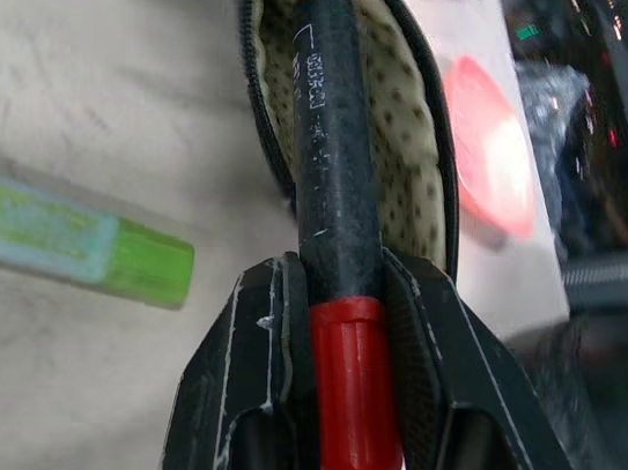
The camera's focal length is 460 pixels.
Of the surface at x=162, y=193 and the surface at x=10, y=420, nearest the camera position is the surface at x=10, y=420.
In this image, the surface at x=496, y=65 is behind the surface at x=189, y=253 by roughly three hundred twenty-five millimetres.
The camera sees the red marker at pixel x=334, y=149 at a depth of one hundred five millimetres.
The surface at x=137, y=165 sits one hundred eighty millimetres from the camera.
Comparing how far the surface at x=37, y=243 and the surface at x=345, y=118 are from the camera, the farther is the surface at x=37, y=243.
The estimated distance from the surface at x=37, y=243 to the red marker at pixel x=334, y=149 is one hundred eight millimetres.
